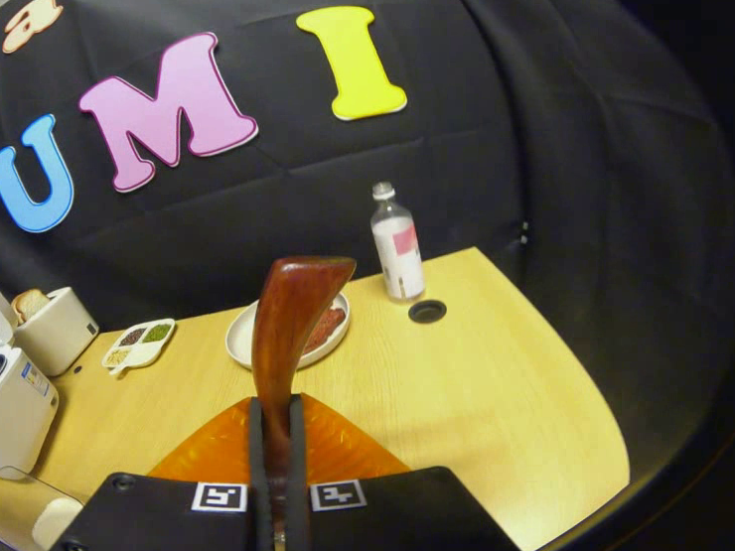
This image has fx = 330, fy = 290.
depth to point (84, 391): 39 centimetres.
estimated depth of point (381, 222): 42 centimetres.
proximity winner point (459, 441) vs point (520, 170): Point (459, 441).
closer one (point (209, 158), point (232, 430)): Point (232, 430).
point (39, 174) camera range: 42 centimetres.
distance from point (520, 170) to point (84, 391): 109 centimetres.
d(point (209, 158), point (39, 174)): 49 centimetres.
